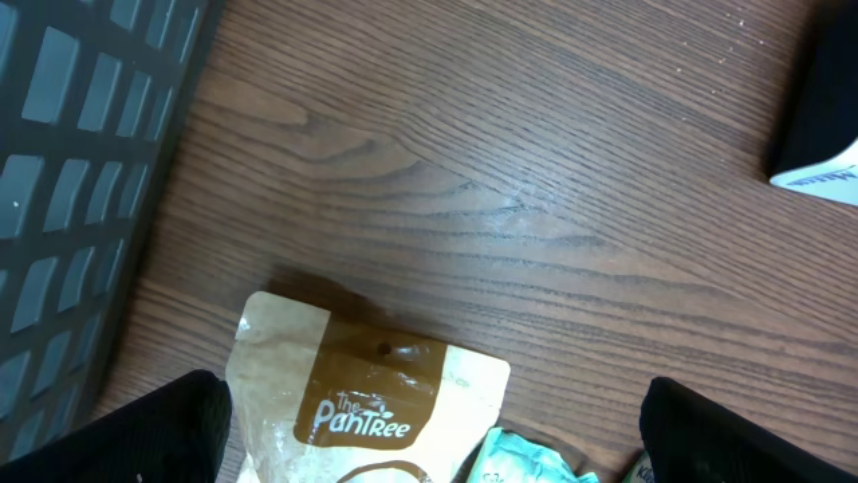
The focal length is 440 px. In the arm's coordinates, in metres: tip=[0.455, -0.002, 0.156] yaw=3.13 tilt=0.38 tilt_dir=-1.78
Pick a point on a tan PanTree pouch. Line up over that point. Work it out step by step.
Tan PanTree pouch: pixel (368, 401)
Spot straight below the gripper: (406, 278)
Offset right in the image ≈ -0.020 m
Offset up in the image ≈ -0.060 m
Image right, in the arm's axes = (cos(yaw), sin(yaw)) = (cos(3.13), sin(3.13)) = (-1.000, 0.012)
Image up, in the arm's axes = (-sin(yaw), cos(yaw)) = (-0.012, -1.000)
Move = offset right * image right + offset up * image up = -0.020 * (-1.000, 0.012) + (-0.060) * (-0.012, -1.000) = (0.021, 0.060) m
New position = tip + move = (0.455, -0.002) + (0.021, 0.060) = (0.476, 0.058) m
Distance to move = sqrt(0.021^2 + 0.060^2) = 0.064 m
Lined up already (within 0.02 m)? 0.064 >= 0.02, so no
